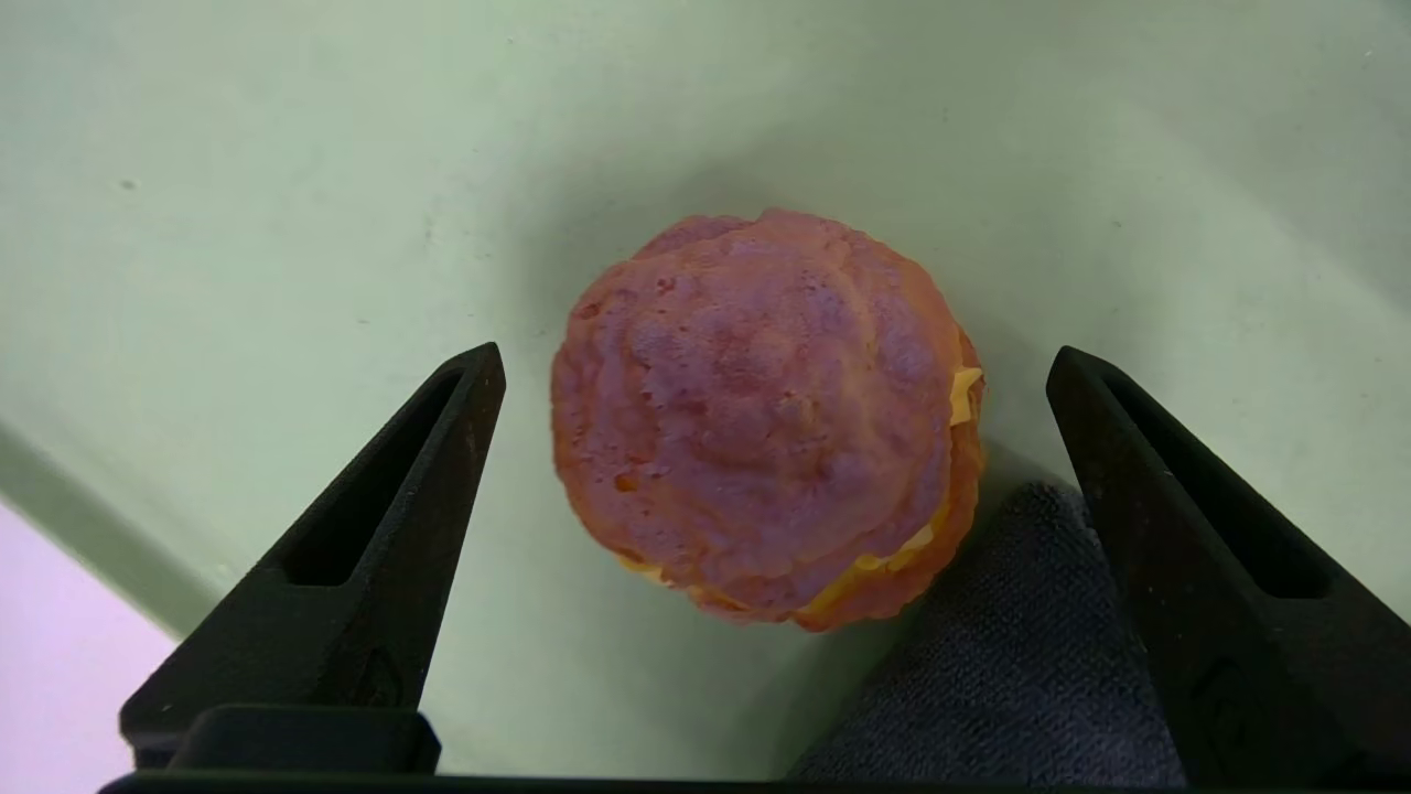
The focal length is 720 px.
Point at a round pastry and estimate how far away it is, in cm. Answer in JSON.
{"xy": [762, 419], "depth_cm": 9.5}
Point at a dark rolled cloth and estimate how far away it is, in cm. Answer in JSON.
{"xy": [991, 663], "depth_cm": 12.4}
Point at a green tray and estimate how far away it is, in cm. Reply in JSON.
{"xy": [275, 167], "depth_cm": 16.4}
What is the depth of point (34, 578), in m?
0.203
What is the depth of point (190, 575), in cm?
19.1
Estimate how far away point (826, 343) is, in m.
0.096
